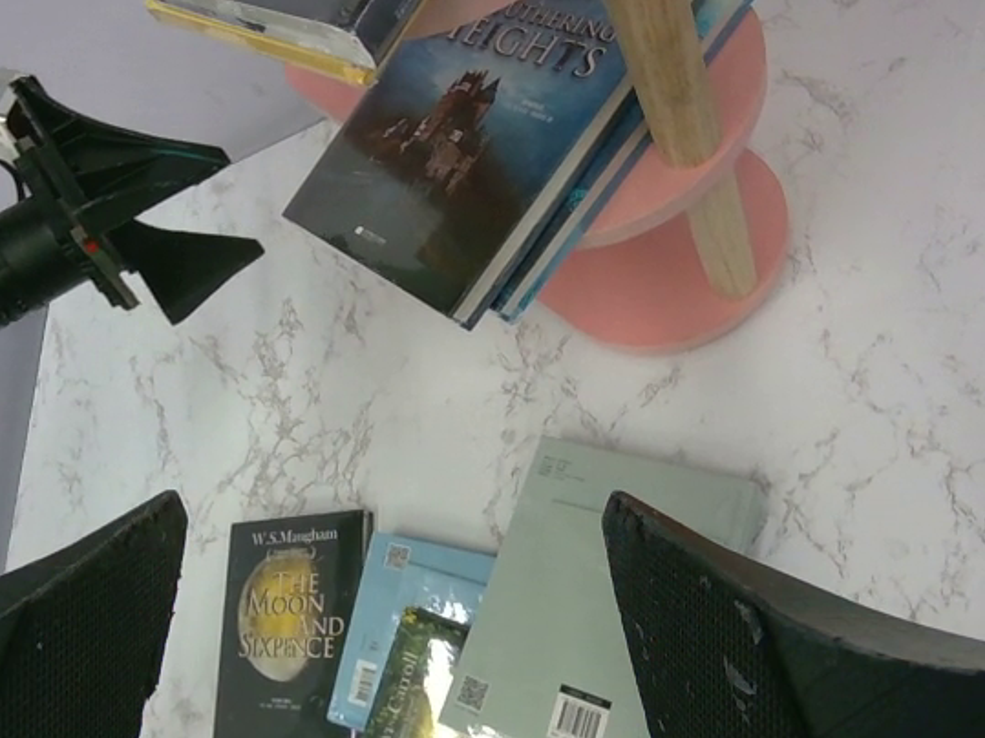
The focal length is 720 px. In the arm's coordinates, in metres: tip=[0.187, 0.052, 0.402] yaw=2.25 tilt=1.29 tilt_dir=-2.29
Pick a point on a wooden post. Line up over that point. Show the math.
Wooden post: at (647, 2)
Where the gripper would land: (705, 623)
Offset right in the picture ~ 0.059 m (as if seen from straight overhead; perspective puts the point's pixel left of the landing spot)
Offset up in the picture ~ 0.204 m
Picture right, in the arm's axes = (cos(yaw), sin(yaw)) = (cos(2.25), sin(2.25)) = (-0.628, 0.778)
Picture up, in the arm's axes = (-sin(yaw), cos(yaw)) = (-0.778, -0.628)
Move = offset right * picture right + offset up * picture up = 0.059 * (-0.628, 0.778) + 0.204 * (-0.778, -0.628) = (-0.196, -0.082) m
Target = tip + move = (0.187, 0.052) + (-0.196, -0.082) = (-0.009, -0.030) m
Length of the move = sqrt((-0.196)**2 + (-0.082)**2) = 0.212 m
Already lined up (within 0.02 m)? 0.212 >= 0.02, so no
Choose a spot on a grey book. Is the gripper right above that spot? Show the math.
Grey book: at (545, 687)
Where the gripper would land: (705, 623)
Offset right in the picture ~ -0.095 m
Offset up in the picture ~ -0.038 m
Picture right, in the arm's axes = (cos(yaw), sin(yaw)) = (cos(2.25), sin(2.25)) = (-0.628, 0.778)
Picture up, in the arm's axes = (-sin(yaw), cos(yaw)) = (-0.778, -0.628)
Move = offset right * picture right + offset up * picture up = -0.095 * (-0.628, 0.778) + (-0.038) * (-0.778, -0.628) = (0.089, -0.050) m
Target = tip + move = (0.187, 0.052) + (0.089, -0.050) = (0.276, 0.002) m
Length of the move = sqrt(0.089**2 + (-0.050)**2) = 0.102 m
Lined up (within 0.02 m)? 0.102 >= 0.02, so no
